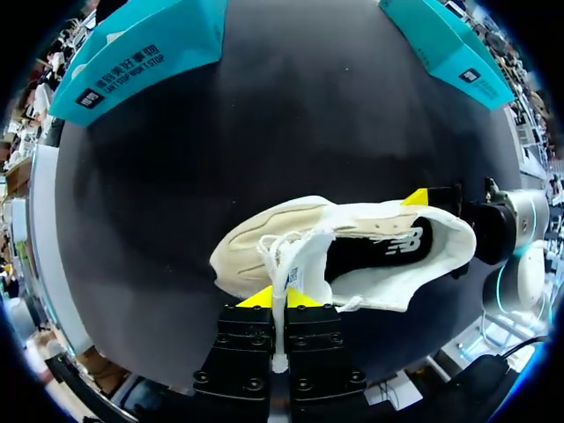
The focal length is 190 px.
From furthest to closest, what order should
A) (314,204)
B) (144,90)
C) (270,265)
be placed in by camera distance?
(144,90) > (314,204) > (270,265)

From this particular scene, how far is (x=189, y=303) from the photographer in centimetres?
23.2

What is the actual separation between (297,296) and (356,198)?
164 millimetres

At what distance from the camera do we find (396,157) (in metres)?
0.221

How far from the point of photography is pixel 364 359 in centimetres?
24.0

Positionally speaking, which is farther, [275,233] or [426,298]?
[426,298]

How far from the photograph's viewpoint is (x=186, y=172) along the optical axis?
0.728ft

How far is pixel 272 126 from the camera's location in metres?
0.219

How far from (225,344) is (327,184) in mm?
203

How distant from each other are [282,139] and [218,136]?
8.5 centimetres

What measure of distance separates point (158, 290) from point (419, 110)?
1.730 feet

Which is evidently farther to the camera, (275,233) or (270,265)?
(275,233)

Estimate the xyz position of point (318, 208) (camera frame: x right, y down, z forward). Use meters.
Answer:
(0.033, -0.006, 0.159)

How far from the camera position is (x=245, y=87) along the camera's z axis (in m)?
0.215

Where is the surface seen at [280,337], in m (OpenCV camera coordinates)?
(0.000, 0.072, 0.095)

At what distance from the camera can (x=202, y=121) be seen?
21.8 cm

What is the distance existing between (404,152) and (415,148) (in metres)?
0.029

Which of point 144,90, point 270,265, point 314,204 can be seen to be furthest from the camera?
point 144,90

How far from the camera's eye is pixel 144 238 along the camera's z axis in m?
0.227

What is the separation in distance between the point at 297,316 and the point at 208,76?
0.319m

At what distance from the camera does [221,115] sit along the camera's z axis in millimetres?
218

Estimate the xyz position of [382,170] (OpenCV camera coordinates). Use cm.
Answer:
(13.9, -6.2, 22.3)
